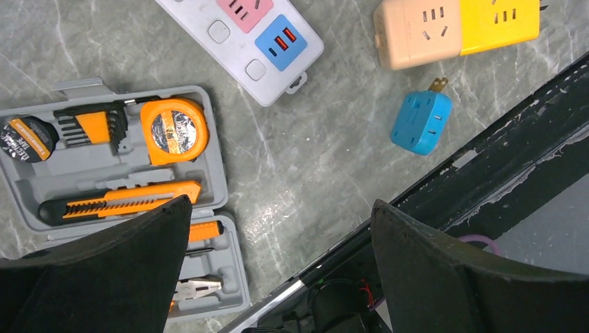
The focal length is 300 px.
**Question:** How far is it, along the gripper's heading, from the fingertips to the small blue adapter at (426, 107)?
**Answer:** 12.8 centimeters.

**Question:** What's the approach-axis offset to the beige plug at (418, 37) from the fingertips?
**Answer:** 15.2 centimeters.

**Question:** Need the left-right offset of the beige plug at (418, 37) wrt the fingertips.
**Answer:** Right 10.4 centimeters.

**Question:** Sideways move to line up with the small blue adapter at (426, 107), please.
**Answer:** Right 12.1 centimeters.

